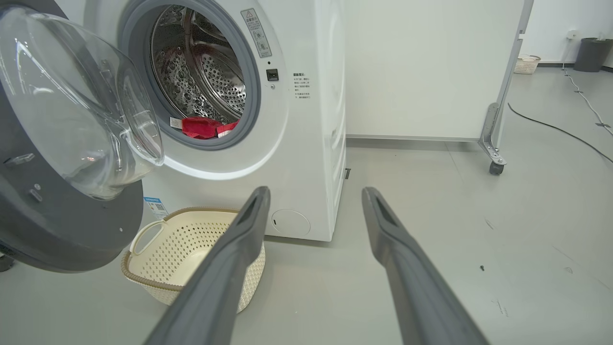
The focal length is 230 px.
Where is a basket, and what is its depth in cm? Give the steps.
Pixel: (160, 267)
Edge pixels: (142, 285), (199, 207)
Apparent span = sqrt((199 - 142)^2 + (285 - 207)^2) = 97 px
Real span: about 24.2 cm
Depth = focal length * real span / apparent span = 230 * 24.2 / 97 = 57.4 cm
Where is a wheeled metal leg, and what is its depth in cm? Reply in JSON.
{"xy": [496, 166], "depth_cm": 85.4}
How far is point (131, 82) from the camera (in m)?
0.40
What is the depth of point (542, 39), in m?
2.17
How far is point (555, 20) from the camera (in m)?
2.06
